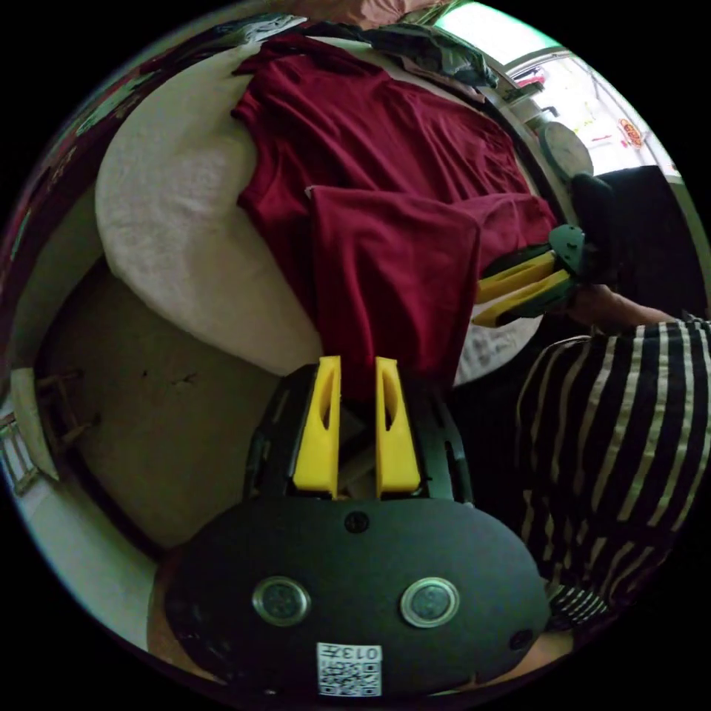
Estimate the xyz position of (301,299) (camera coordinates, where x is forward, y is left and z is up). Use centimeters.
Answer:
(16.5, 4.9, 5.1)

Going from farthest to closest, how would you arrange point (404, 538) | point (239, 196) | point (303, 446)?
point (239, 196) → point (303, 446) → point (404, 538)

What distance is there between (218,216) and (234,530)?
8.44 inches

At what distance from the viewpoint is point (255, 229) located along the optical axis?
0.14 m

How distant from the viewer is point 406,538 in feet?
0.14

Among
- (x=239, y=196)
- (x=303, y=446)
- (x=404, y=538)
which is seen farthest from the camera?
(x=239, y=196)

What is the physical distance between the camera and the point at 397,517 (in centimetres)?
4.7

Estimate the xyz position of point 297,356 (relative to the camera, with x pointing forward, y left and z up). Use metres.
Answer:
(0.171, 0.053, 0.004)

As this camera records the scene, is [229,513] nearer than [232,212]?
Yes

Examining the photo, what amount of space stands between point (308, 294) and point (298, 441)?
4.95 inches

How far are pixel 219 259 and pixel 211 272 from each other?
0.51 inches

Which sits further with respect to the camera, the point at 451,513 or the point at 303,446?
the point at 303,446

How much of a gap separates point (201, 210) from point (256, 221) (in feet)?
0.20

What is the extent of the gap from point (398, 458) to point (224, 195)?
0.777 feet

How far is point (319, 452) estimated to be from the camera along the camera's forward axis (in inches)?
2.78

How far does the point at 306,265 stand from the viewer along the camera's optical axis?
15.7 cm

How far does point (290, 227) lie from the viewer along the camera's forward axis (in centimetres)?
14.7

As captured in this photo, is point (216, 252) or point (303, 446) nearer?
point (303, 446)

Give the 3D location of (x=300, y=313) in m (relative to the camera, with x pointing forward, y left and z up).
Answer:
(0.168, 0.050, 0.040)

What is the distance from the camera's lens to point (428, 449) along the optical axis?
0.235 ft

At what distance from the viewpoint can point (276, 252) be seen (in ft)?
0.49

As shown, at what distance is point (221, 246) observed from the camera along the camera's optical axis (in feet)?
0.45

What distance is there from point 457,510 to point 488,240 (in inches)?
11.61
